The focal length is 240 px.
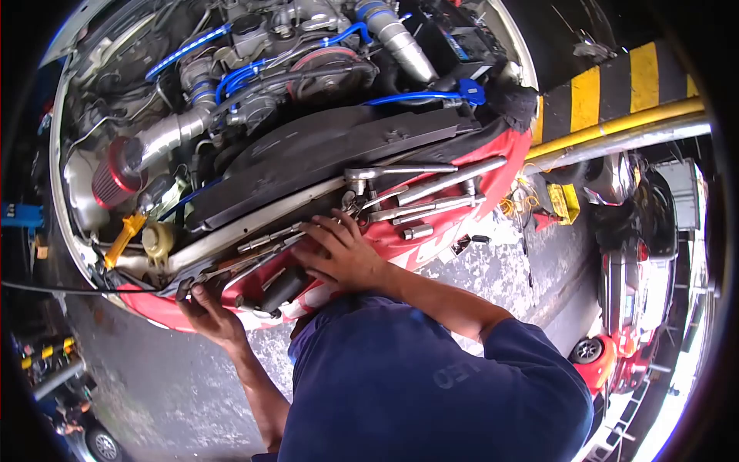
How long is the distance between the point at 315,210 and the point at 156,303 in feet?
1.97

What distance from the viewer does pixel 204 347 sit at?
1.48 meters

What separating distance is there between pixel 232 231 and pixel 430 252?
0.49 meters

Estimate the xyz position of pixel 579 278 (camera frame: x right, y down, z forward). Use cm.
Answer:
(381.3, 75.4, 279.4)

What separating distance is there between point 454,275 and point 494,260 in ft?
1.62

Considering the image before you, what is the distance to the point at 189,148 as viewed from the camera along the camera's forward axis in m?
0.53

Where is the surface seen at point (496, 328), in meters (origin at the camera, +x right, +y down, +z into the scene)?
(0.218, 0.150, 0.318)

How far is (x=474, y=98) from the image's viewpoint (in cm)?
42.3

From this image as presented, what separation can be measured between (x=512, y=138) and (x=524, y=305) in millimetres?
2589

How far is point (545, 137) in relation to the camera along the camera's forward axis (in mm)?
1383

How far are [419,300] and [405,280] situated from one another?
46 millimetres

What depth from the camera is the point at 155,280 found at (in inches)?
13.74

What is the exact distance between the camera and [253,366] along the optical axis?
0.33 metres

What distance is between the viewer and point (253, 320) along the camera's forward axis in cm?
56.4

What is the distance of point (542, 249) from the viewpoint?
7.555 feet

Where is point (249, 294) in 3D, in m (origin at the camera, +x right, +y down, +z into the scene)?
(-0.223, 0.116, 0.428)

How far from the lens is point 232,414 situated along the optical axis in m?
1.46
